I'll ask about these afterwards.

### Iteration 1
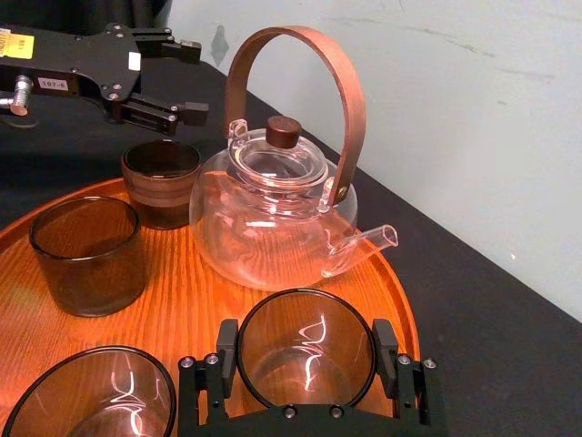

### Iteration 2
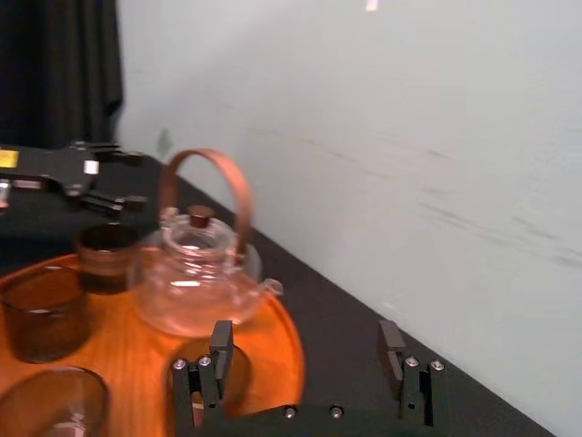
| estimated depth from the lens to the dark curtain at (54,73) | 89 centimetres |
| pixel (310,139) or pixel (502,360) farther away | Pixel (310,139) |
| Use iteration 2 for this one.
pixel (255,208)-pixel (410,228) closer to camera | Pixel (410,228) |
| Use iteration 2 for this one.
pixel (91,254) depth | 38 centimetres |
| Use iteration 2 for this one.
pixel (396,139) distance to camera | 44 centimetres |
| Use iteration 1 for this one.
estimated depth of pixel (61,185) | 37 centimetres |
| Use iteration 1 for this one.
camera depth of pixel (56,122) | 46 centimetres |
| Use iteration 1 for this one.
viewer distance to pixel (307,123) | 57 centimetres |
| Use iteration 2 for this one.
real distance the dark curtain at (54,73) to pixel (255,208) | 68 centimetres |
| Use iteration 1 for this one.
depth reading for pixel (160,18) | 90 centimetres |
